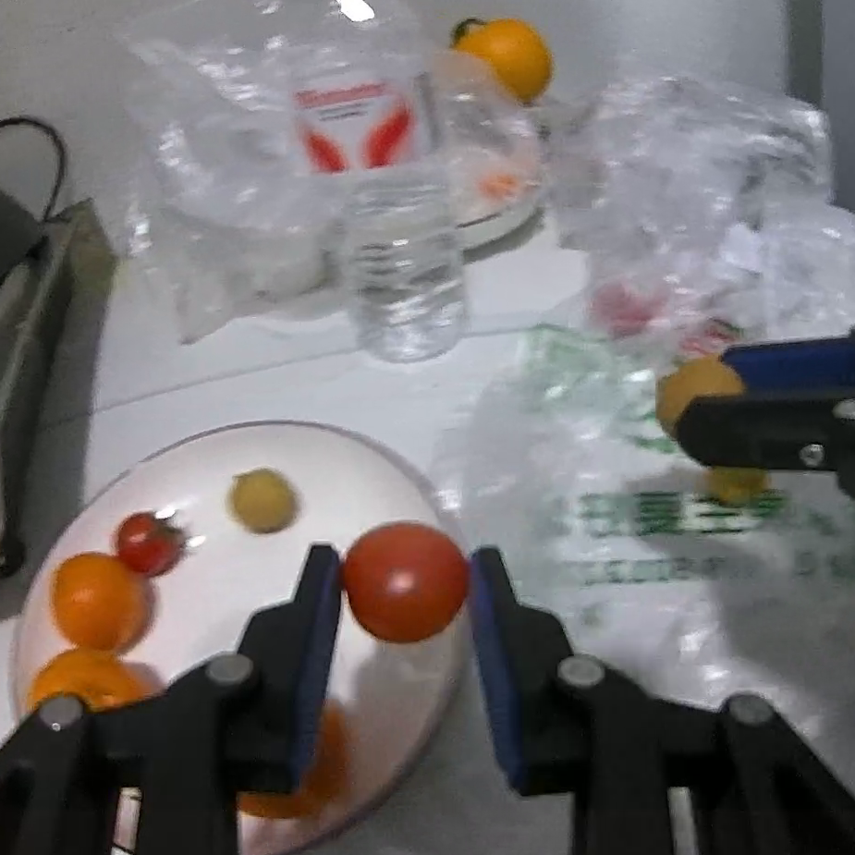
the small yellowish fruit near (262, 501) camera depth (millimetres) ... 211
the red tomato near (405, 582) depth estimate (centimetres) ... 11.1
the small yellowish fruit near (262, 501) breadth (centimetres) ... 2.9
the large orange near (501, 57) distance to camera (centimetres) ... 42.2
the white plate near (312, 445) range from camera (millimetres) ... 227
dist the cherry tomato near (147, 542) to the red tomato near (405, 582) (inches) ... 5.6
